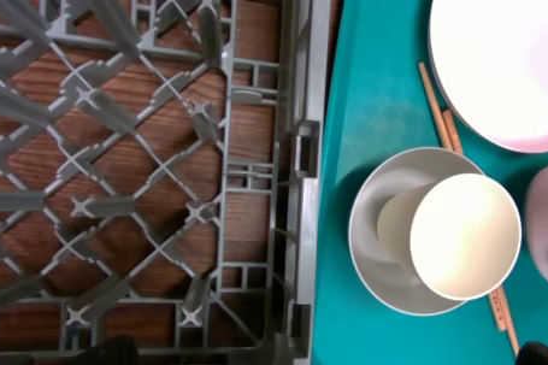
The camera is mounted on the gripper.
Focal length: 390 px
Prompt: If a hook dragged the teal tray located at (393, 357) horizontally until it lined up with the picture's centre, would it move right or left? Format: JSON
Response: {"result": "left"}

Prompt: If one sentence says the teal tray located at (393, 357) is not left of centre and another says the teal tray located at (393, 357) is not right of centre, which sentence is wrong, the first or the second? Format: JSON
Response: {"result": "the second"}

